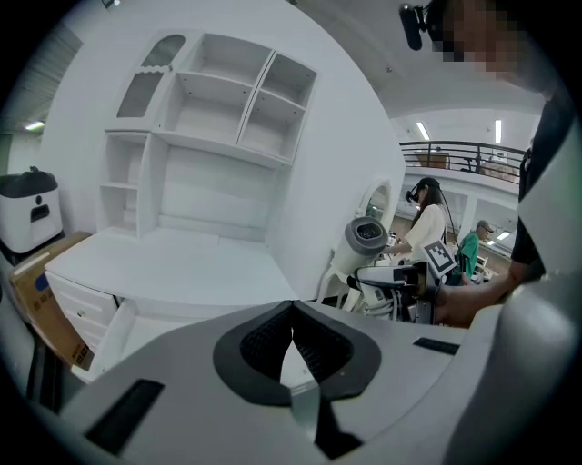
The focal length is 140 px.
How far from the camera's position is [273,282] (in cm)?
54.0

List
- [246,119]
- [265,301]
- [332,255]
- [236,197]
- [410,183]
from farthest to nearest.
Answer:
[410,183], [332,255], [236,197], [246,119], [265,301]

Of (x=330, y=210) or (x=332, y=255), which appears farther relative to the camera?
(x=332, y=255)

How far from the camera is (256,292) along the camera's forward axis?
1.486 ft

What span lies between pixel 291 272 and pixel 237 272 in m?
0.734

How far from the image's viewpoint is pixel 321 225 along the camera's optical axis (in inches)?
46.58

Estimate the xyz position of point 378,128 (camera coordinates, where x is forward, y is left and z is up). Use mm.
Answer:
(1112, -944, 1125)

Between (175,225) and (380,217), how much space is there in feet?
6.975

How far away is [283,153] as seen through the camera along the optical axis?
2.510 feet

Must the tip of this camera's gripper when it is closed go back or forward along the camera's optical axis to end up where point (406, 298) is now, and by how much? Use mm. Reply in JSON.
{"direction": "forward", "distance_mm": 61}

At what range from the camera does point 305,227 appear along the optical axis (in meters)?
1.113

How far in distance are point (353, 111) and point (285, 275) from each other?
1.624m

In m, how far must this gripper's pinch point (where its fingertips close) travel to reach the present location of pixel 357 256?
0.141

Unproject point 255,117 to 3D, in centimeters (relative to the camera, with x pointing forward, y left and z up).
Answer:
(68.9, 21.4, 71.6)

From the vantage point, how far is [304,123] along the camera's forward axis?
0.603 m

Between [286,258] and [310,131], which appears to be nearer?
[310,131]

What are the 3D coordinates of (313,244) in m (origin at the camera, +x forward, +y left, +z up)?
(1.214, -0.202, -0.105)

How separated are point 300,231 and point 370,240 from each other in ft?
2.984

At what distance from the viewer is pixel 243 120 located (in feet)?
1.632

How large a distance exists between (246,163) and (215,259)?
1.932 feet

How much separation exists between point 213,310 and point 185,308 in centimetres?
9.3

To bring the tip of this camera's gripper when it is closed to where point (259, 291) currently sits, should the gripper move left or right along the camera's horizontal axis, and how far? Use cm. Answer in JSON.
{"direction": "left", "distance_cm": 11.8}

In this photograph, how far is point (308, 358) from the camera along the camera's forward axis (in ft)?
0.263

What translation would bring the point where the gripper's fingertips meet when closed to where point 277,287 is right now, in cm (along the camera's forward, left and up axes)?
(40.7, 5.8, -16.1)

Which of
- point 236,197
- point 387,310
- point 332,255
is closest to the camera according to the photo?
point 387,310

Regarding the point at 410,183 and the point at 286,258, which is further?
the point at 410,183

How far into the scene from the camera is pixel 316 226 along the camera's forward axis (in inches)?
45.80
